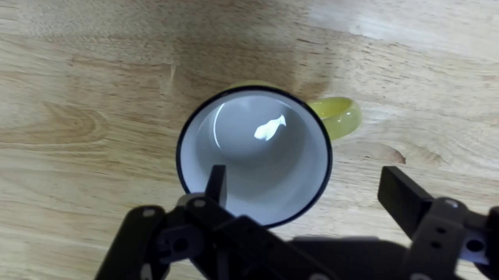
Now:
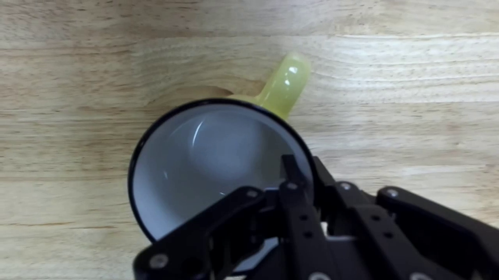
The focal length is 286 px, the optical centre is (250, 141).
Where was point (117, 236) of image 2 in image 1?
hidden
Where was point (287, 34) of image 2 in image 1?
[460, 118]
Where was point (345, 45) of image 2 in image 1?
out of view
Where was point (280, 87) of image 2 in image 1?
moved
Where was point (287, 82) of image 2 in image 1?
moved
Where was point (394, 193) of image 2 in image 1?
on the gripper
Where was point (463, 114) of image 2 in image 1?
out of view
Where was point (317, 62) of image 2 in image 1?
[475, 142]
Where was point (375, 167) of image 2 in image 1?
hidden
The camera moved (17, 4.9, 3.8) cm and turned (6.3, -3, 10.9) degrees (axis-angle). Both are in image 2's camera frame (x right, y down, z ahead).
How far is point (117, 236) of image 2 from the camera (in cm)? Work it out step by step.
Same point in image 1: hidden, so can't triangulate
Estimated depth ≈ 24.7 cm
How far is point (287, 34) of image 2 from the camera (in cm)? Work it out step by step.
Same point in image 1: (460, 118)
Lens distortion: small
With the camera's turn undone = (460, 118) rotated by (-6.3, 3, -10.9) degrees = (476, 107)
Shift in x = 476 - 287 = 189 px
Pixels from centre = 476 - 250 = 226 px
Depth = (focal length · move right - pixels from centre · move ahead) / shift = (286 · 17 - 226 · 3.8) / 189 = (4862 - 858.8) / 189 = 4003.2 / 189 = 21.2 cm
